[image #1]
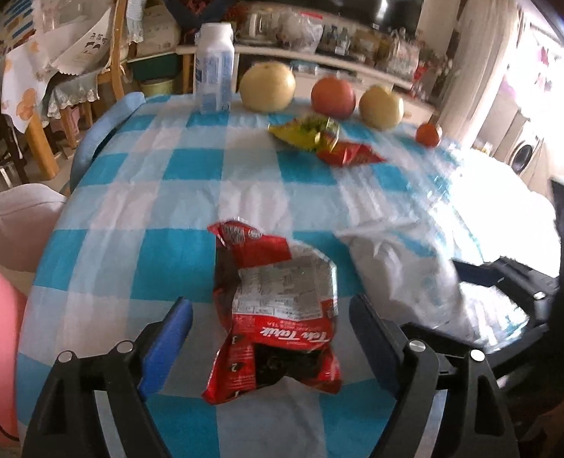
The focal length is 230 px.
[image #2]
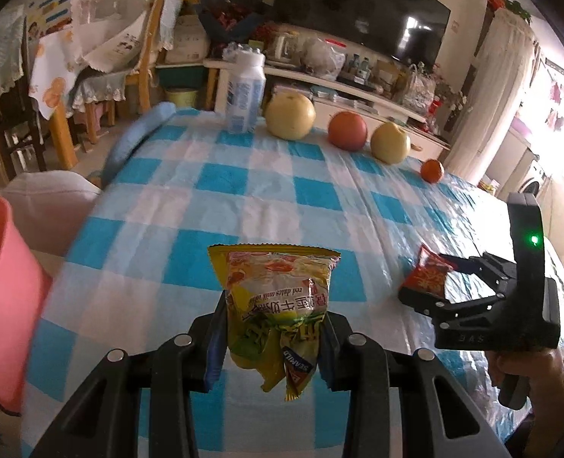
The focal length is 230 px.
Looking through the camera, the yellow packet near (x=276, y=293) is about 9 cm away.
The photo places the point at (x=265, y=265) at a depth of 10 cm.
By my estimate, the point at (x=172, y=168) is 25 cm from the camera.
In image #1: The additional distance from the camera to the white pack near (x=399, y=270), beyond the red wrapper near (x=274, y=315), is 4 cm.
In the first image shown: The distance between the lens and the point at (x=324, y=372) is 9 cm.
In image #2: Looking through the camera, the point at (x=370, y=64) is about 124 cm away.
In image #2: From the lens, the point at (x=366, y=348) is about 7 cm away.
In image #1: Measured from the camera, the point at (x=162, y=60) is 92 cm away.
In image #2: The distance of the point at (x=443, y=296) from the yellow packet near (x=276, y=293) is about 16 cm.
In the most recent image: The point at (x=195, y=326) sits 8 cm from the camera.
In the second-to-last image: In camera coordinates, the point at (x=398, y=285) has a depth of 14 cm.
